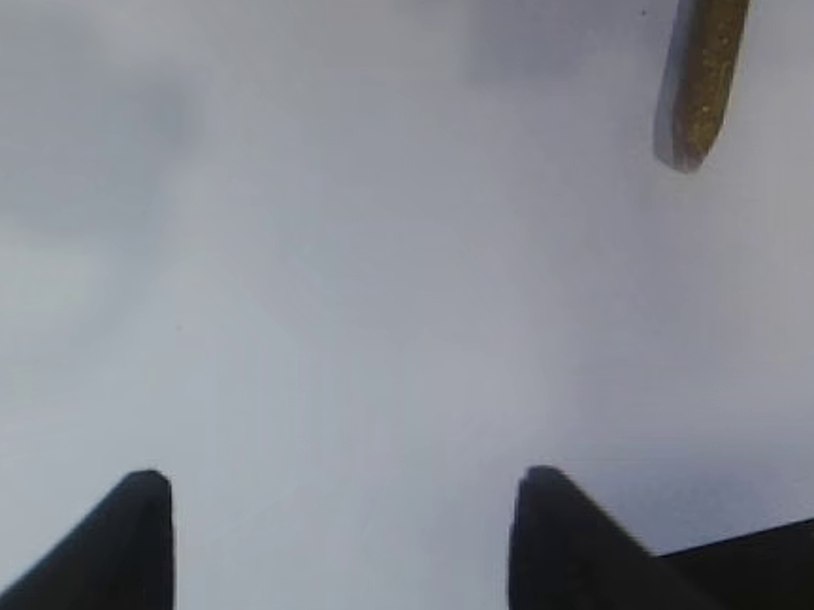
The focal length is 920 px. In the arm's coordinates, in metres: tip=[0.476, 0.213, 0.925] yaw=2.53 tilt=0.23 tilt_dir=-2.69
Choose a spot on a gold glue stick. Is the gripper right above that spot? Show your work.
Gold glue stick: at (718, 19)
Going straight down, the gripper lands at: (275, 308)
Offset right in the image ~ 0.124 m
Offset up in the image ~ 0.084 m
Image right, in the arm's axes = (cos(yaw), sin(yaw)) = (cos(2.53), sin(2.53)) = (-0.819, 0.574)
Image up, in the arm's axes = (-sin(yaw), cos(yaw)) = (-0.574, -0.819)
Move = offset right * image right + offset up * image up = 0.124 * (-0.819, 0.574) + 0.084 * (-0.574, -0.819) = (-0.150, 0.002) m
New position = tip + move = (0.476, 0.213) + (-0.150, 0.002) = (0.326, 0.215) m
Length of the move = sqrt((-0.150)**2 + 0.002**2) = 0.150 m
Lined up (within 0.02 m)? 0.150 >= 0.02, so no
